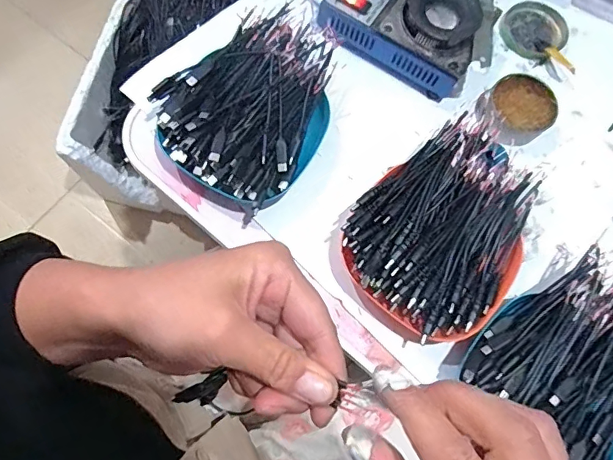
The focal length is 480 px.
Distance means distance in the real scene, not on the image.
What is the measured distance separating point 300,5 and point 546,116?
255 millimetres

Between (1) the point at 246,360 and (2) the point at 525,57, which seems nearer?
(1) the point at 246,360

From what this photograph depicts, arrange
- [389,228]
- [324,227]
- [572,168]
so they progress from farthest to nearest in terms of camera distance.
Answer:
[572,168], [324,227], [389,228]

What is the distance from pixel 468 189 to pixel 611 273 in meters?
0.128

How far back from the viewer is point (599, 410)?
1.245ft

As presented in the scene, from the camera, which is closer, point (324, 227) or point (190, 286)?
point (190, 286)

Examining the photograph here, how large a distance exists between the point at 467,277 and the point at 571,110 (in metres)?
0.231

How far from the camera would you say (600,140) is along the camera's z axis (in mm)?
491

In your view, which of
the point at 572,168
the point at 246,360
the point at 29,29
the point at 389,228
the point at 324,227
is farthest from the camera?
the point at 29,29

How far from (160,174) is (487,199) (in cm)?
28.4

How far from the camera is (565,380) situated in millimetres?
378

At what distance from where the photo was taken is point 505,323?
39.3cm

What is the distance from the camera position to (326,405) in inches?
8.64

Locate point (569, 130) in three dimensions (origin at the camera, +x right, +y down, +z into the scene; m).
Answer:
(0.257, -0.098, 0.488)

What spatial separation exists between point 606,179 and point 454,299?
0.720 ft

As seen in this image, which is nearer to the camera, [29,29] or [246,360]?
[246,360]

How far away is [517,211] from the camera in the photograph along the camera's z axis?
0.420 m

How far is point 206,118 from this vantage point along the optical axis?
0.385 metres

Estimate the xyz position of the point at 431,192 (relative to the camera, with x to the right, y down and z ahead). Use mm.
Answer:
(102, -31, 402)

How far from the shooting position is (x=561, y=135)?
0.485m

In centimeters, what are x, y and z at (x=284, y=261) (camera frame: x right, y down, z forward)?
(-1.1, 1.5, 23.2)

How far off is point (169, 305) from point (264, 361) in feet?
0.162

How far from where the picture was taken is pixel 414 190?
400 mm
